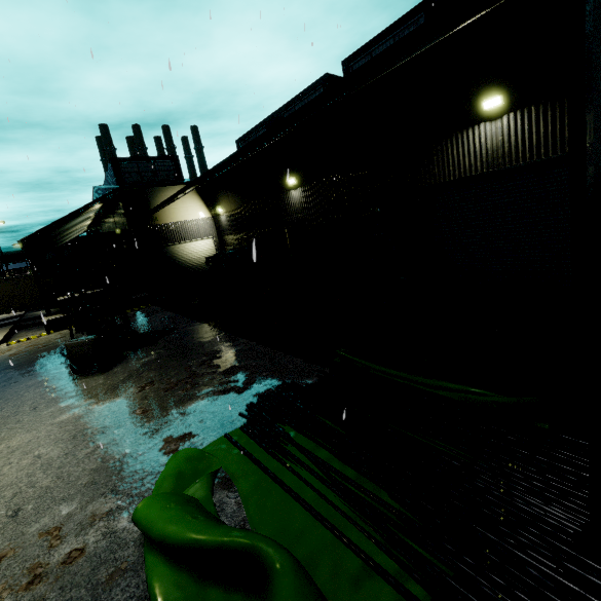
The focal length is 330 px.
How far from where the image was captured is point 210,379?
8478 millimetres

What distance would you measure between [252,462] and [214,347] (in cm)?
640

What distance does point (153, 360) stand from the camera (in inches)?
428

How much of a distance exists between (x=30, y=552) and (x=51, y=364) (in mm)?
10479

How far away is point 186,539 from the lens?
11.2ft

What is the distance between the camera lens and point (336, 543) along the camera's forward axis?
3533 mm

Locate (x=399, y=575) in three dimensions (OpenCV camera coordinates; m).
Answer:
(0.91, 2.55, 3.11)

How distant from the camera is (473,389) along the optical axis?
4.91 m

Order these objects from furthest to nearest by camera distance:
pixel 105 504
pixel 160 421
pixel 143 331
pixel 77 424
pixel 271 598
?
pixel 143 331, pixel 77 424, pixel 160 421, pixel 105 504, pixel 271 598

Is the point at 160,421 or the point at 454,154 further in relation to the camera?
the point at 454,154

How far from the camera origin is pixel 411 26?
13120 millimetres

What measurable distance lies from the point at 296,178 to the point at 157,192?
12019mm

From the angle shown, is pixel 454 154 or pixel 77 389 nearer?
pixel 77 389

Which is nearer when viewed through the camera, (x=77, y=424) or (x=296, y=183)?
(x=77, y=424)

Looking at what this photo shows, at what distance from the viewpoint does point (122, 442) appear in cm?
633

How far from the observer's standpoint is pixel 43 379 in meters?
11.0

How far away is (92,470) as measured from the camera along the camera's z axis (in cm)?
565

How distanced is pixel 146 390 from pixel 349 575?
6.94m

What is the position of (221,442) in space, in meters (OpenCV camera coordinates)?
(-1.38, 2.44, 5.69)

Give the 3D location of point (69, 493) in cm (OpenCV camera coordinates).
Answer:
(-365, 304, 516)

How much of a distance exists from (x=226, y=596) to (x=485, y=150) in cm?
1132

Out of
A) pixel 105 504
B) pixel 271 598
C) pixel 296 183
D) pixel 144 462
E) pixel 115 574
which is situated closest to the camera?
pixel 271 598

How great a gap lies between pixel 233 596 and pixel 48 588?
2.25 meters
